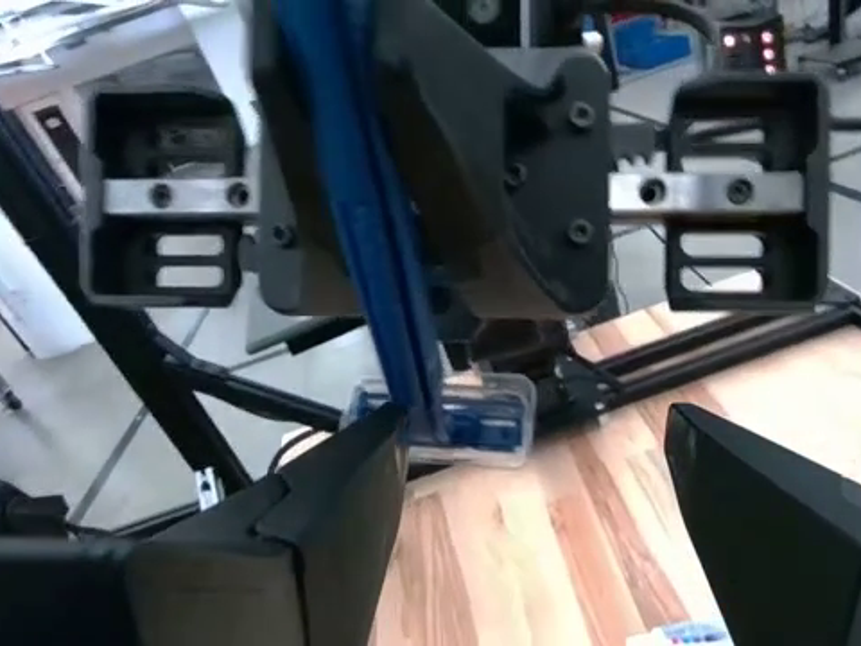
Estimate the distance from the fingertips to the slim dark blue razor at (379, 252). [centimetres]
4.4
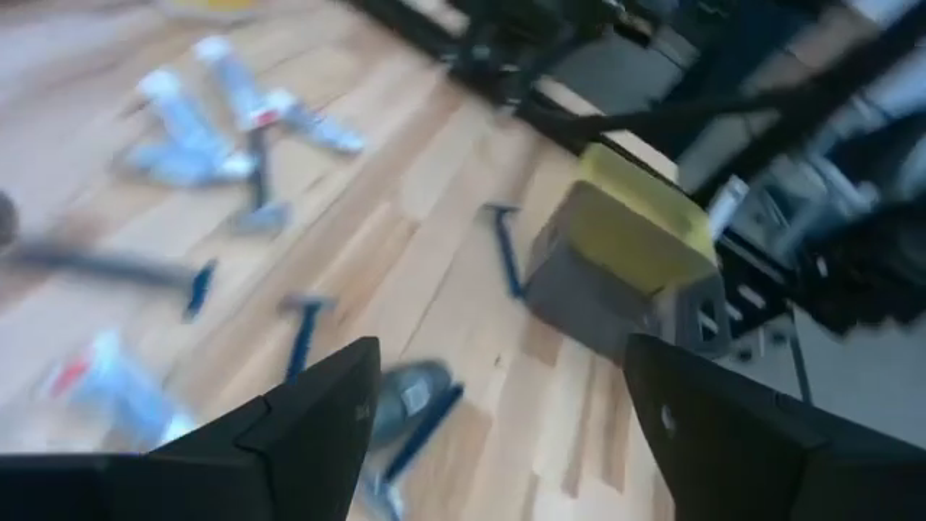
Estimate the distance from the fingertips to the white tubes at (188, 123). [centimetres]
40.2
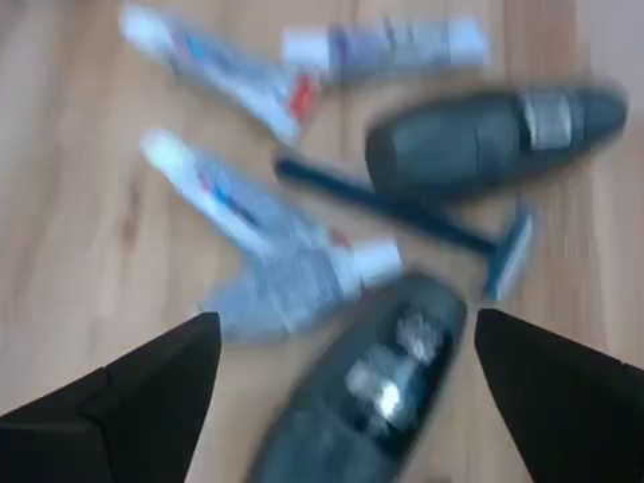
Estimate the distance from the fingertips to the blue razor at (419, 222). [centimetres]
9.5
